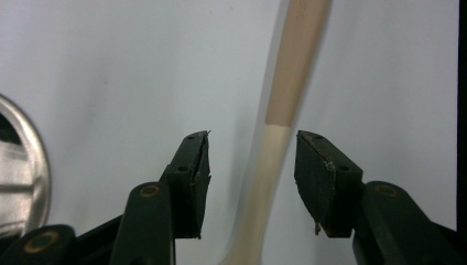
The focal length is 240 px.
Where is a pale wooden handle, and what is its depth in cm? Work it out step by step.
Pixel: (306, 12)
Edges: (278, 55), (308, 65)
Span in pixels = sqrt((308 - 278)^2 + (65 - 55)^2) = 32 px
Real span ≈ 2.0 cm
Depth = focal length * real span / span in pixels = 240 * 2.0 / 32 = 15.0 cm
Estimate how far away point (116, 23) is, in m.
0.16
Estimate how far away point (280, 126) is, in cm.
14.7
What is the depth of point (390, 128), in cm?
14.2
